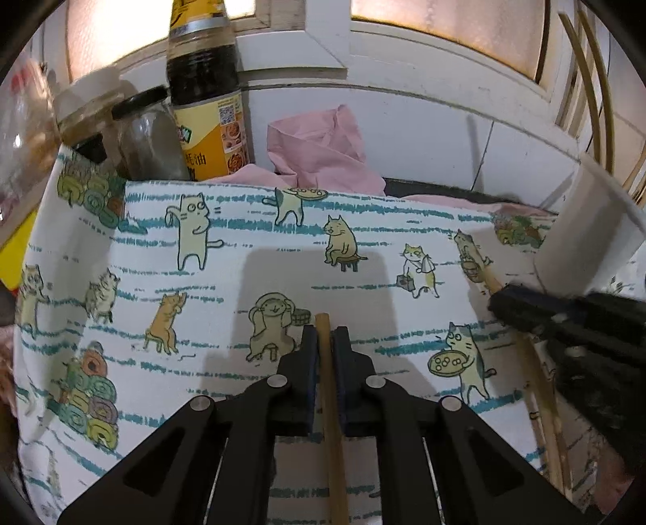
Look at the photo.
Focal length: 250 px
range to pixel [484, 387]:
0.107 metres
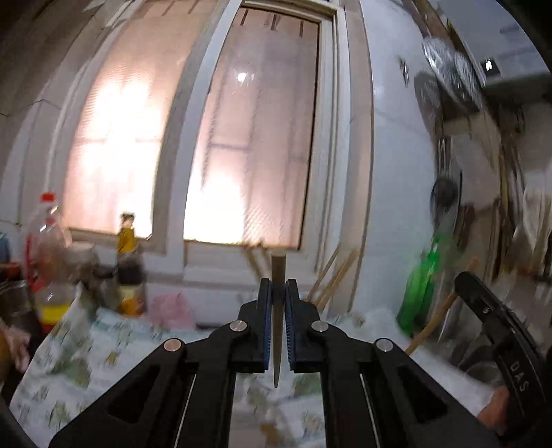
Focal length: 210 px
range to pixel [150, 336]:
0.314 metres
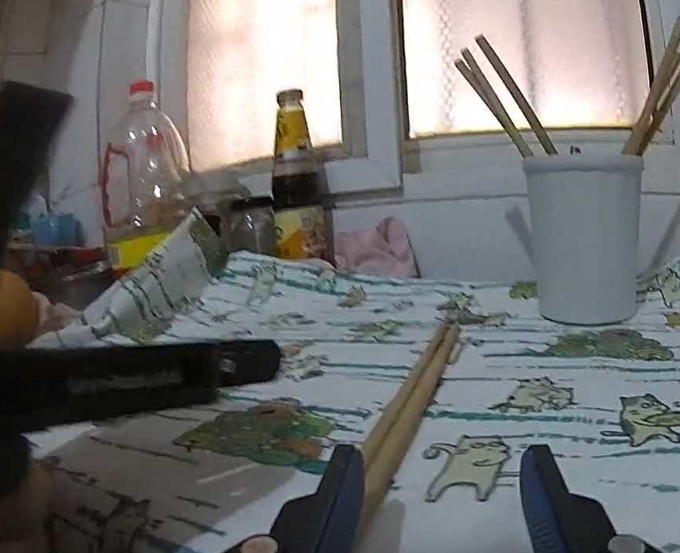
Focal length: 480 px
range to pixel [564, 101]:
0.519 metres
